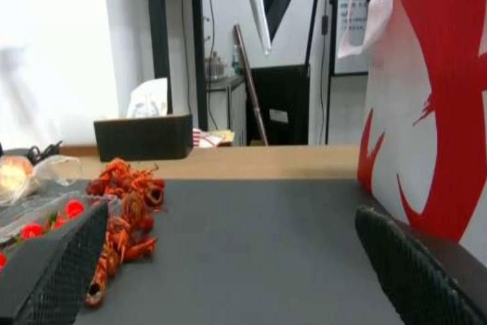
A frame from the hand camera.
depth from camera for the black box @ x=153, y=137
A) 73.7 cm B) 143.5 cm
A
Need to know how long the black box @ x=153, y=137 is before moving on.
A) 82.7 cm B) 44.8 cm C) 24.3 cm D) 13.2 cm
C
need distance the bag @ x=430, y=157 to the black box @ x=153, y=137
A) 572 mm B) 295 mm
A
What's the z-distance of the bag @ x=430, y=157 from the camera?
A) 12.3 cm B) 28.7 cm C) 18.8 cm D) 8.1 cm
B
